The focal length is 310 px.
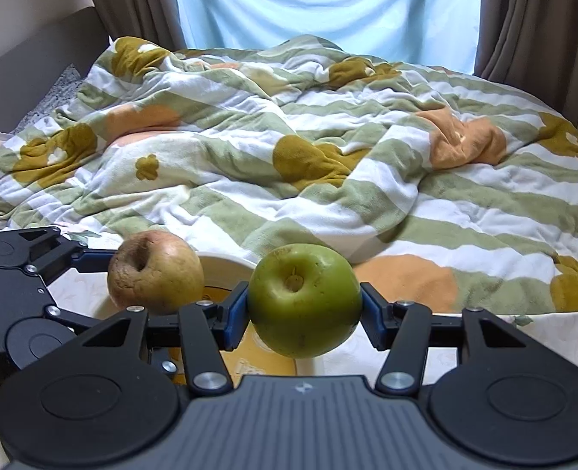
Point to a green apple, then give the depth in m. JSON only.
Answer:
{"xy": [305, 299], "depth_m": 0.114}

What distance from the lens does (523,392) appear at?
45 millimetres

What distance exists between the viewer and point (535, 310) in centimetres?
32.1

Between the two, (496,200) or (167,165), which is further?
(167,165)

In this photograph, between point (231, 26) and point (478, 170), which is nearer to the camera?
point (478, 170)

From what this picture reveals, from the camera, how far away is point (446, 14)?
0.900m

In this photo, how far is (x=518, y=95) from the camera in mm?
744

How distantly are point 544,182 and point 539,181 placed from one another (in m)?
0.013

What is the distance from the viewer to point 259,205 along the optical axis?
23.39 inches

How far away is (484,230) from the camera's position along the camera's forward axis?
0.494 m

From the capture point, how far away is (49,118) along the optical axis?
82.4cm

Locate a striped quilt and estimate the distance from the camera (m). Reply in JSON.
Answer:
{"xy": [341, 172], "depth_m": 0.563}

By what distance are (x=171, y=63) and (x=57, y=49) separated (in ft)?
2.545

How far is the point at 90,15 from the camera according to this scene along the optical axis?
3.472 feet

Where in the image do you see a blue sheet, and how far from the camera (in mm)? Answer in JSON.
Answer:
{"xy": [324, 1], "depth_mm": 1024}

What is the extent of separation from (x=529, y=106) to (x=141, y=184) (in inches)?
42.55

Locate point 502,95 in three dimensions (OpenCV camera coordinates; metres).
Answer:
(0.656, -0.420, 0.754)

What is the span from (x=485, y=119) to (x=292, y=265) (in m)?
0.748

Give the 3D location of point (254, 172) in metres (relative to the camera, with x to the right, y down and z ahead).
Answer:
(-0.069, -0.125, 0.628)

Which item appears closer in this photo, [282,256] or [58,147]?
[282,256]
